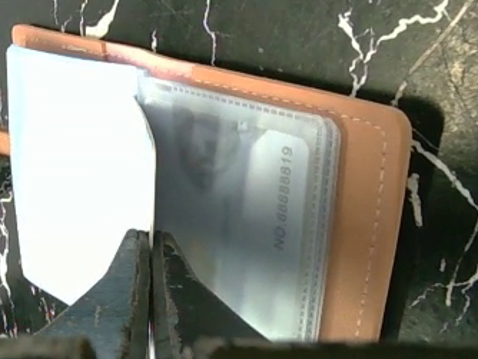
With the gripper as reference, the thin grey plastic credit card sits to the right.
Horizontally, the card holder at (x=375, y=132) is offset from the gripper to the right.
